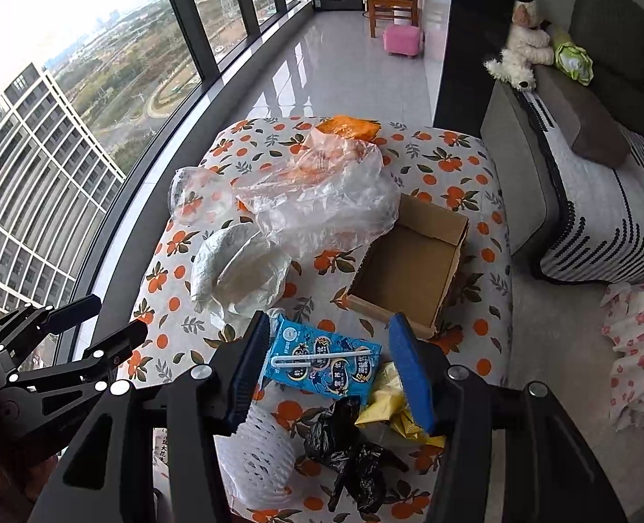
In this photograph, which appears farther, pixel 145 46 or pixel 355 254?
pixel 145 46

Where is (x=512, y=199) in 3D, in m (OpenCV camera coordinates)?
(0.691, -0.218, 0.845)

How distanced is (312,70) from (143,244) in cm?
169.4

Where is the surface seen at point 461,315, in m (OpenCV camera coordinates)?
(0.166, 0.066, 0.310)

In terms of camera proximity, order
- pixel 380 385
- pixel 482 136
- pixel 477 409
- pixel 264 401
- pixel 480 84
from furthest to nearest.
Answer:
pixel 482 136 → pixel 480 84 → pixel 264 401 → pixel 380 385 → pixel 477 409

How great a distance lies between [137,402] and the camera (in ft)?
0.220

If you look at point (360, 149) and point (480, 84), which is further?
point (480, 84)

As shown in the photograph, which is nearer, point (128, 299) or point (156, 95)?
point (128, 299)

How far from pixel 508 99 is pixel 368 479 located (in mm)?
1244

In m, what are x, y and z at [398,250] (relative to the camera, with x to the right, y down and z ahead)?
(0.097, -0.014, 0.351)

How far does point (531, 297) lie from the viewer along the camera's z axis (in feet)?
2.907

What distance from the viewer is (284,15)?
2.109m

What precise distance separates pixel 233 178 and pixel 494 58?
1200mm

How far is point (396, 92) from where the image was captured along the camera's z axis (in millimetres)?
1556

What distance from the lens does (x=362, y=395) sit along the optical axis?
9.89 inches

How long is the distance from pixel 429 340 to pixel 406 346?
227 mm

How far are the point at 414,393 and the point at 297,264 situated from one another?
29.2cm

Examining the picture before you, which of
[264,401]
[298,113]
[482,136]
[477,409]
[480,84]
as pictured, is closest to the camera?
[477,409]

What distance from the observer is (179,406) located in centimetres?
6.6

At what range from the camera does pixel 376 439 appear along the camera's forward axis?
0.816ft

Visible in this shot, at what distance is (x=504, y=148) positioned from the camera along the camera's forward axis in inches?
35.46

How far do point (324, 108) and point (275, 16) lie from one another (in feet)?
5.633

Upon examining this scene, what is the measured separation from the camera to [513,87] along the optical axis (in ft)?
2.680
